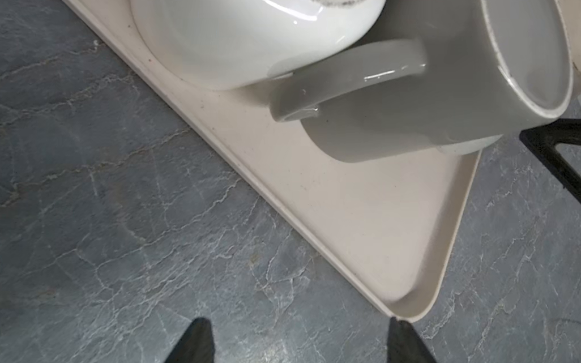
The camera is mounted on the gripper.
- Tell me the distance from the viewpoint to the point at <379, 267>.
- 23.9 cm
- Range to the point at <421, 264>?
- 26.1 cm
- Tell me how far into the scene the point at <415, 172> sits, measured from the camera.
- 26.6 cm
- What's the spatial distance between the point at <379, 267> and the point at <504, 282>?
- 15.1 cm
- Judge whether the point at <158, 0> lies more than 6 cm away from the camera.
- Yes
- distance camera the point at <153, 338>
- 16.7 cm
